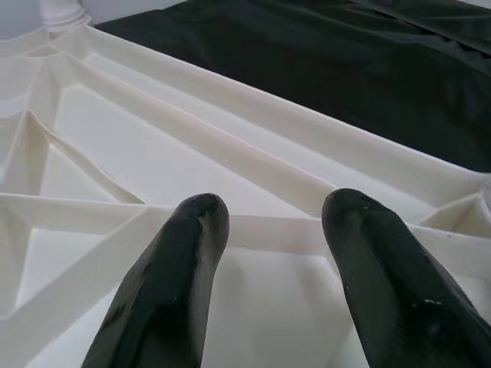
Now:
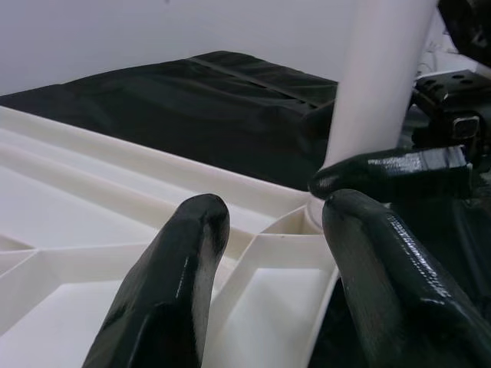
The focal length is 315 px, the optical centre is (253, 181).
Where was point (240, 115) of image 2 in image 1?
[366, 54]
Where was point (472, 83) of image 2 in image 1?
out of view
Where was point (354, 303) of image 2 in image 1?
on the gripper
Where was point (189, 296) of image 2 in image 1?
on the gripper
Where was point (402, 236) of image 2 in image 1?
on the gripper
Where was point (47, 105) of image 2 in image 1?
[147, 33]
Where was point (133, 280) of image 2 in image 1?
on the gripper
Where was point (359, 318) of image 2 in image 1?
on the gripper
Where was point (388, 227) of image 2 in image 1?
on the gripper
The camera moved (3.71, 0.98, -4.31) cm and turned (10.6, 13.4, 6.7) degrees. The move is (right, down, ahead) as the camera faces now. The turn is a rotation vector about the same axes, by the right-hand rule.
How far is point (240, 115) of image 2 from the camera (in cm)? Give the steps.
In image 1: (366, 54)
Lens distortion: small
Corrected for the turn = (366, 54) rotated by (-10.6, -13.4, -6.7) degrees = (274, 115)
Shift in x = 274 − 240 = 34 px
Pixels from centre = 274 − 253 = 21 px
Depth = (focal length × move right − pixels from centre × move ahead) / shift = (315 × 3.71 − 21 × (-4.31)) / 34 = (1168.65 − (-90.51)) / 34 = 1259.16 / 34 = 37.0 cm
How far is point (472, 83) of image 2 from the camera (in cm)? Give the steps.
In image 1: out of view, so can't triangulate
Estimated depth ≈ 16.8 cm
